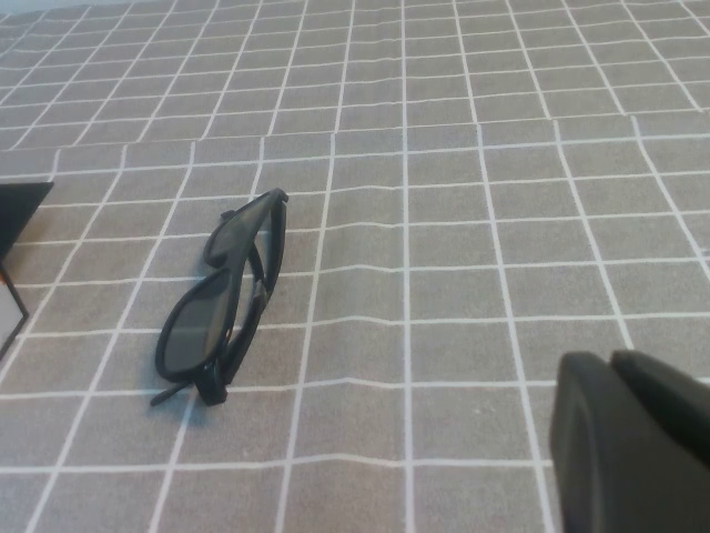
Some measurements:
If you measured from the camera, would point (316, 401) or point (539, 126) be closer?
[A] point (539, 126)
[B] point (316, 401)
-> B
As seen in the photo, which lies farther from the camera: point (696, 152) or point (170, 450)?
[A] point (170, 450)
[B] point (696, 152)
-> B
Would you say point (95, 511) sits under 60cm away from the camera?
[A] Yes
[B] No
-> A
